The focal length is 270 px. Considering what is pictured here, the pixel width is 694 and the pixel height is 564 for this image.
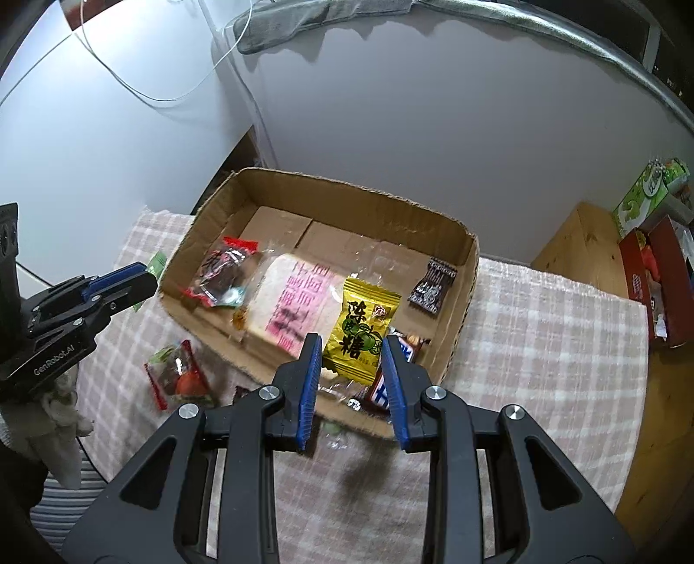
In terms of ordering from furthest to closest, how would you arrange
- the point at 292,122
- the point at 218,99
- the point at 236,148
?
1. the point at 236,148
2. the point at 292,122
3. the point at 218,99

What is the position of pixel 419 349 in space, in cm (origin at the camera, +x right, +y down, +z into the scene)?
(5.6, 5.9, 19.9)

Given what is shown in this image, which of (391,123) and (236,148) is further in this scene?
(236,148)

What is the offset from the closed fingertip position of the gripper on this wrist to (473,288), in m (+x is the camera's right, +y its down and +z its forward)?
(0.084, -0.027, 0.040)

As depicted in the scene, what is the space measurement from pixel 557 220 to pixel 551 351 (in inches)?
26.28

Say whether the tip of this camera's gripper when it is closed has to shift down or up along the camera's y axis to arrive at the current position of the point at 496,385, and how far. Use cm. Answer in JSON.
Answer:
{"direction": "down", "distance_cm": 6.1}

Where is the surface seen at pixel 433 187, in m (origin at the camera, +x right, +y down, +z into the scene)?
(0.242, -0.249, 0.712)

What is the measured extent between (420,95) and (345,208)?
1.379 ft

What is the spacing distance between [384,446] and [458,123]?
616 millimetres

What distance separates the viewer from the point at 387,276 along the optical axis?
0.24 meters

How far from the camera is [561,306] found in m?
0.21

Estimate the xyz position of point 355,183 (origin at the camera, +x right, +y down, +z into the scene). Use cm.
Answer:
(2.2, -28.0, 79.4)

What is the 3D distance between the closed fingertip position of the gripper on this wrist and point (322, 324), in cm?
7.3

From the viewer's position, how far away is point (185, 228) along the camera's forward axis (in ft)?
1.07

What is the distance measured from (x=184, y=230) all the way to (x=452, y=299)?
1.147ft

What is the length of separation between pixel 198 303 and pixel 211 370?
7.6cm

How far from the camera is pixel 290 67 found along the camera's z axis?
18.53 inches

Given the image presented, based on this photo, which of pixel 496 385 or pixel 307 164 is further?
pixel 307 164

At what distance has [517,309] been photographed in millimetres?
219

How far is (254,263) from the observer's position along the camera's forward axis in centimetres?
27.1

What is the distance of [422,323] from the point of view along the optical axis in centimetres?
22.3

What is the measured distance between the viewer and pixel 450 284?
0.23 meters

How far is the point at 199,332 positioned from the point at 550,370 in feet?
1.05

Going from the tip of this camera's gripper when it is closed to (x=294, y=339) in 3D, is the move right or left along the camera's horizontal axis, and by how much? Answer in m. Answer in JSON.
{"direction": "left", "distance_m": 0.043}

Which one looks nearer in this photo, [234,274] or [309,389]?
[309,389]

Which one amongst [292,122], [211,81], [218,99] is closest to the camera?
[211,81]

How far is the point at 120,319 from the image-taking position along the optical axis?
0.926 ft
